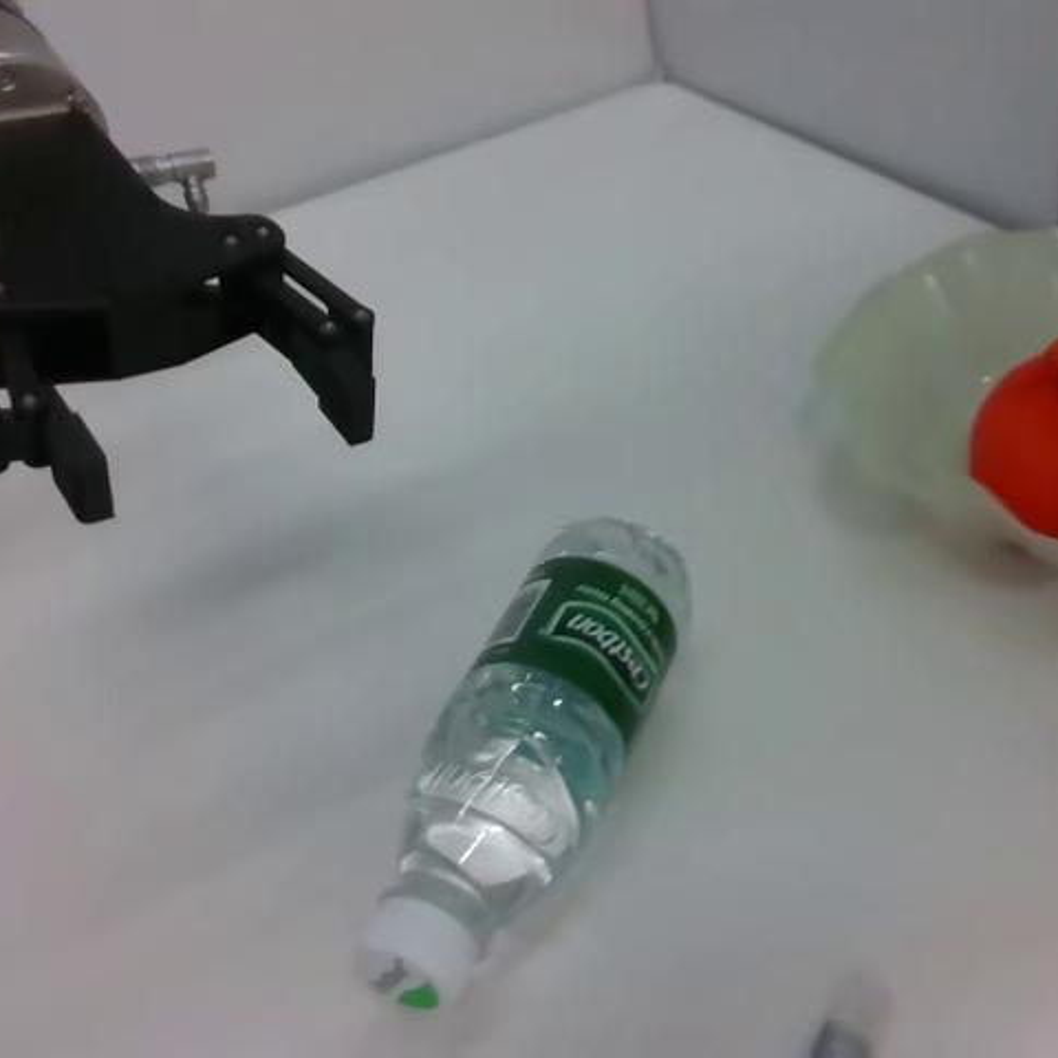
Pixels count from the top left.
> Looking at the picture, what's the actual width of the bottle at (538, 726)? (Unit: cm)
Around 5.8 centimeters, I'd say.
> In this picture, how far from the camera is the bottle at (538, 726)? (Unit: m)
I'd say 0.404 meters.
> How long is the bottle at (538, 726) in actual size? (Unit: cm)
It's about 17.4 centimeters long.
